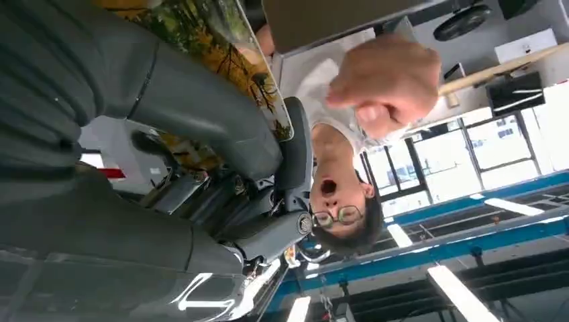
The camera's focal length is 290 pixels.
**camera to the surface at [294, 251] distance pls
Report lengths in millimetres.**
Roughly 2077 millimetres.

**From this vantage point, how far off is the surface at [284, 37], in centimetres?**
It's roughly 22.4 centimetres from the lens.

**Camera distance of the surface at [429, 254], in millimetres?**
It's 4092 millimetres away.

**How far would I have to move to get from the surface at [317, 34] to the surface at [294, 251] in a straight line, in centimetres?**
Approximately 199.8 centimetres.

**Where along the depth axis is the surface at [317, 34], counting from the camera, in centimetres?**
The surface at [317, 34] sits about 21.9 centimetres away.

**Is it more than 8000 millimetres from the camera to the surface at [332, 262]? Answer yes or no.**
No

